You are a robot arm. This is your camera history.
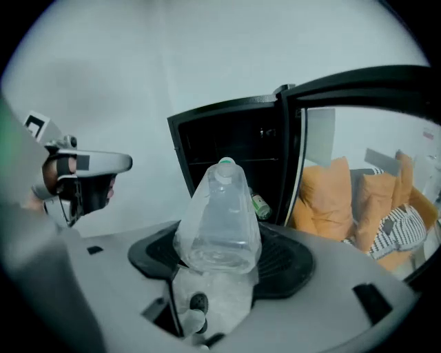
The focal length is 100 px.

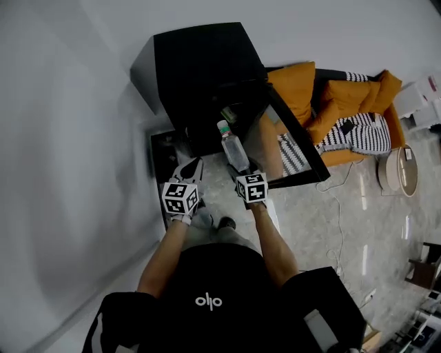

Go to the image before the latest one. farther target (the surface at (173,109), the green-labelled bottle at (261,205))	the surface at (173,109)
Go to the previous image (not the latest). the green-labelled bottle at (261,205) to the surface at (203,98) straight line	66.4 cm
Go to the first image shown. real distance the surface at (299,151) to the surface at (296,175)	6.1 cm
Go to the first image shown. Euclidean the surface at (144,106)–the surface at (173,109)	19.9 cm
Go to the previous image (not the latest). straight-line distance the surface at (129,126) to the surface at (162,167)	34.4 cm
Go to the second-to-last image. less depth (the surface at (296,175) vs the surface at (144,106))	the surface at (296,175)
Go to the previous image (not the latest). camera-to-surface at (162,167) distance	68.9 cm
